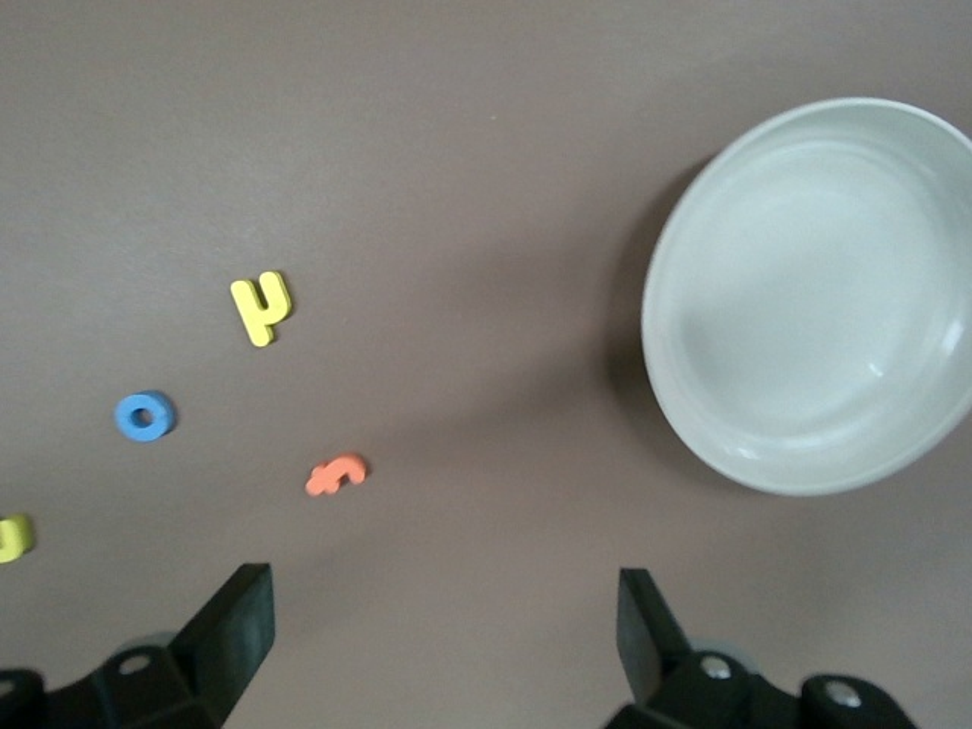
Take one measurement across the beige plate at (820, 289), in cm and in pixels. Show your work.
Actual size ≈ 19.9 cm
Opposite edges: (806, 105), (806, 495)
Size in pixels = 495 − 105 = 390 px
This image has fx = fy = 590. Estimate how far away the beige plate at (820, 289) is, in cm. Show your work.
Depth = focal length × actual size / size in pixels = 590 × 19.9 / 390 = 30.1 cm
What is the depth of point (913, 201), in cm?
30.1
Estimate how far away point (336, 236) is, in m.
0.289
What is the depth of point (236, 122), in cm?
27.4
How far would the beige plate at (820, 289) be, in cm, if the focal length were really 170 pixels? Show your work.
Depth = focal length × actual size / size in pixels = 170 × 19.9 / 390 = 8.7 cm
